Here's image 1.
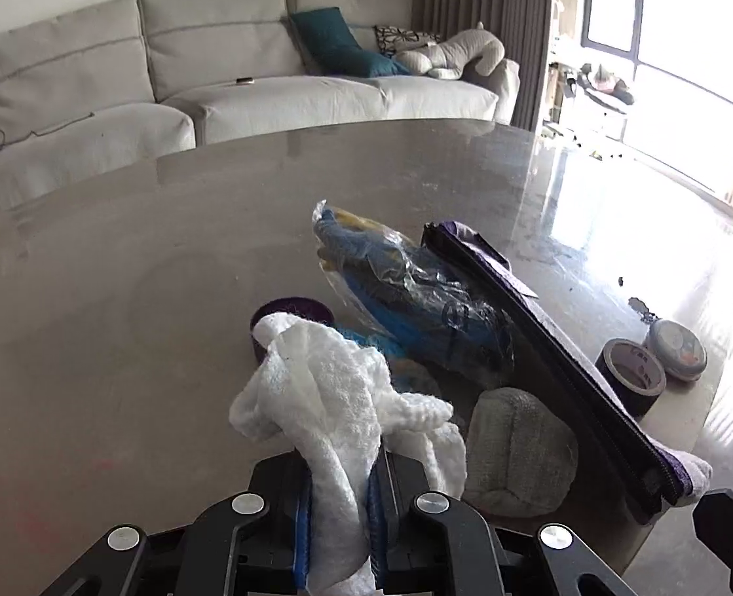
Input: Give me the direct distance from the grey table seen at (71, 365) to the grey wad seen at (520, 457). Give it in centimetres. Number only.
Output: 24.6
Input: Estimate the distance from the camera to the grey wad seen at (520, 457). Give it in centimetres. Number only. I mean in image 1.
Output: 12.9
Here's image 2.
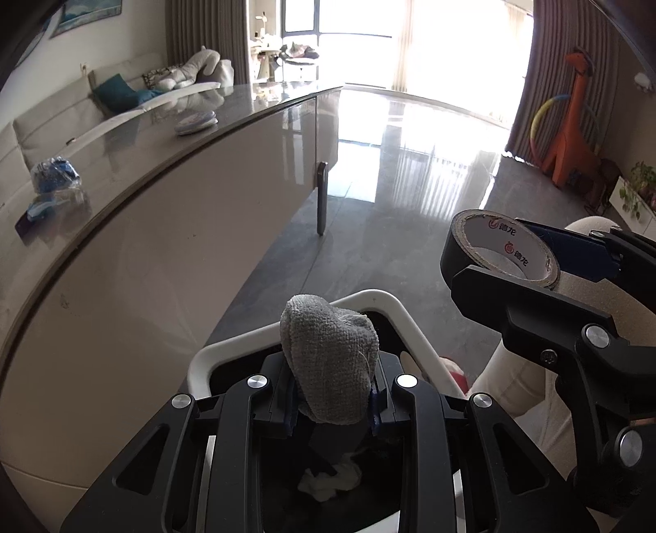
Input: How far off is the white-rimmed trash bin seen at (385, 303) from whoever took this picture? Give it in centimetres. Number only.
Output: 23.2
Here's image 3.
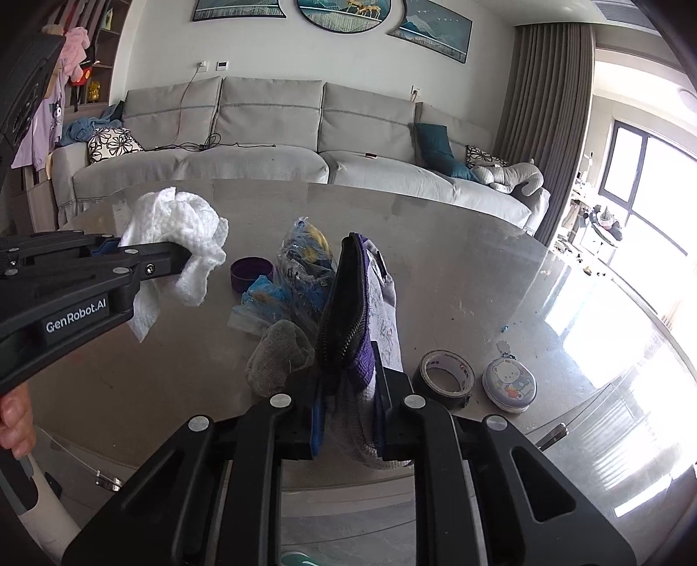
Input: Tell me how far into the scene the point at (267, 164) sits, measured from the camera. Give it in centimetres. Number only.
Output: 111.6
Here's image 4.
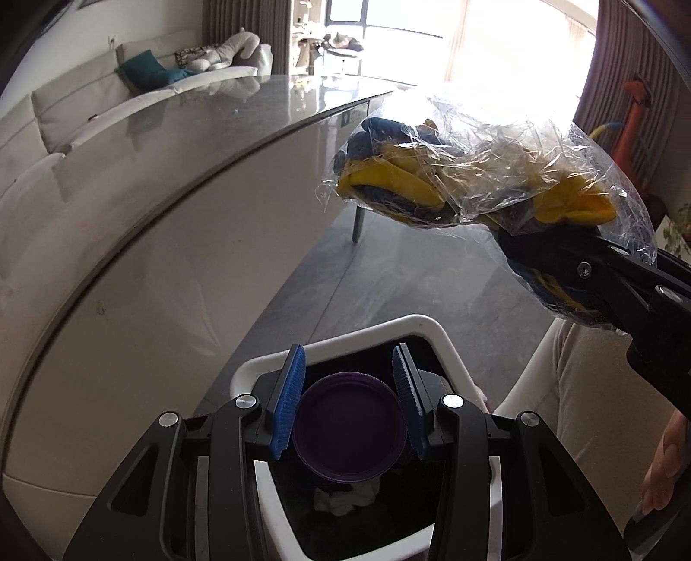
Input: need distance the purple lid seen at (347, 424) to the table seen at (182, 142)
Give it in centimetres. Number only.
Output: 31.7
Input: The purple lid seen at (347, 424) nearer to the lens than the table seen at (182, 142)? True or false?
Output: True.
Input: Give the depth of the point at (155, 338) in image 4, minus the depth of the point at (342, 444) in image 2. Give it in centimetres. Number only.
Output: -14.5
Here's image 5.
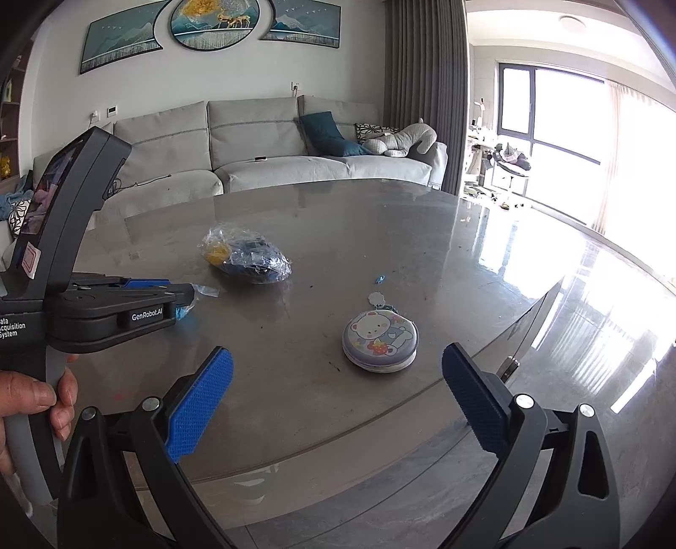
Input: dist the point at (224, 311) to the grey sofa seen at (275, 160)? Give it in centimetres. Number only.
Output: 133.0
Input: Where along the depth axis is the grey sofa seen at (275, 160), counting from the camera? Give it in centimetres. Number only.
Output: 132.9
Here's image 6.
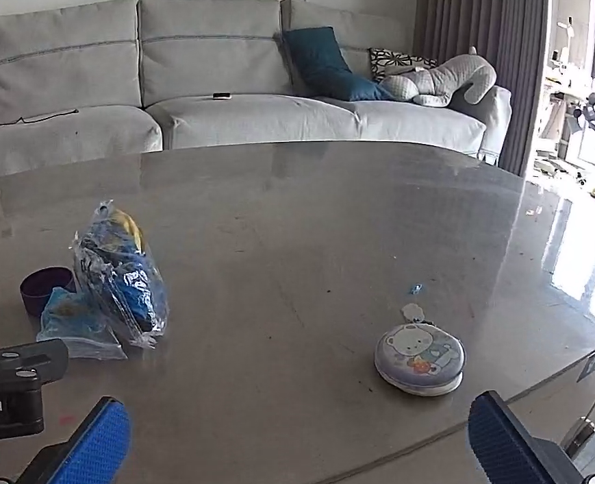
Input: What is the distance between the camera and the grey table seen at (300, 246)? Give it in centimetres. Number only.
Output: 39.2
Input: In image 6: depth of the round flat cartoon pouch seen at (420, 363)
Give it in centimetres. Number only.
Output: 22.5
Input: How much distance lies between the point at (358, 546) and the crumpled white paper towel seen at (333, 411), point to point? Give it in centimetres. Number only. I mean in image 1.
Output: 3.3
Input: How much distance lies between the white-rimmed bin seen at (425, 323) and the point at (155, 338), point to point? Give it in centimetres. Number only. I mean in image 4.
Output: 25.2
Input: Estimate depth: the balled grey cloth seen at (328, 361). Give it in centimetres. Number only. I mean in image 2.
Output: 7.6
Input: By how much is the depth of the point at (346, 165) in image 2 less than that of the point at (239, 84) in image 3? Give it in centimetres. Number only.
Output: 24.0
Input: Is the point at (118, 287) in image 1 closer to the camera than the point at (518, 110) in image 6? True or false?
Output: True.
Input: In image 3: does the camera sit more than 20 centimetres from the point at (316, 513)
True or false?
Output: False.
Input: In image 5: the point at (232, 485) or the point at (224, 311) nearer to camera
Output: point at (232, 485)
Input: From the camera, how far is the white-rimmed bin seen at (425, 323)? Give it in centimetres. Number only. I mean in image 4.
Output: 25.0
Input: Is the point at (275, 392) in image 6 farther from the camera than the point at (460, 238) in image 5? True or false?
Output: False.
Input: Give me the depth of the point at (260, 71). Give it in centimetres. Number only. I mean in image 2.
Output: 275.7
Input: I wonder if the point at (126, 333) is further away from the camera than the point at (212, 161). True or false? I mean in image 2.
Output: False.
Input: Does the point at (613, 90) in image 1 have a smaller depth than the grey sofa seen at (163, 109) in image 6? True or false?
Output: False.
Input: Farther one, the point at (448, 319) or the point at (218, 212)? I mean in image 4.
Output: point at (448, 319)
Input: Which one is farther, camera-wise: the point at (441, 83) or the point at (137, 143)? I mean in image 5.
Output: point at (441, 83)
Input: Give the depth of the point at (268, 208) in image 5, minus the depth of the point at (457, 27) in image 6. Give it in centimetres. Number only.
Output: -173.3
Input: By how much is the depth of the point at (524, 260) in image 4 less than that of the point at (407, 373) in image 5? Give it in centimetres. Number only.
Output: 9.7
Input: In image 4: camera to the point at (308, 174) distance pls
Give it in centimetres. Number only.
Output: 34.2
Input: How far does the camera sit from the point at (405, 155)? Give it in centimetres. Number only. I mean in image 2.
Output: 124.9
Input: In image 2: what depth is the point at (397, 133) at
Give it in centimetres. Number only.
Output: 158.5
